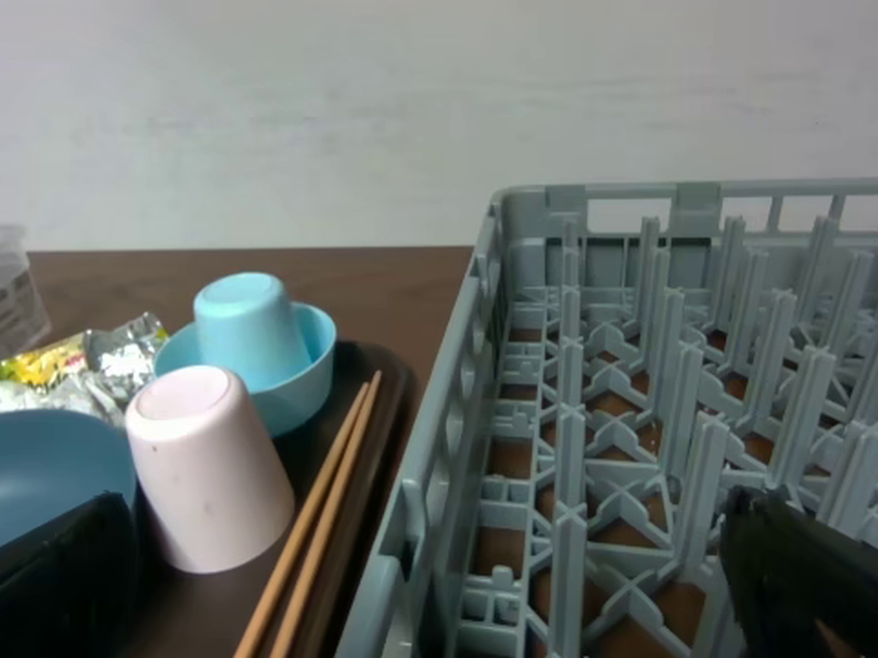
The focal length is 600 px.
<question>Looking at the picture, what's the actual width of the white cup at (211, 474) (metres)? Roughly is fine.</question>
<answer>0.06 metres</answer>
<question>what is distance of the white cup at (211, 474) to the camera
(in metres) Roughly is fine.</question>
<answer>0.27 metres</answer>
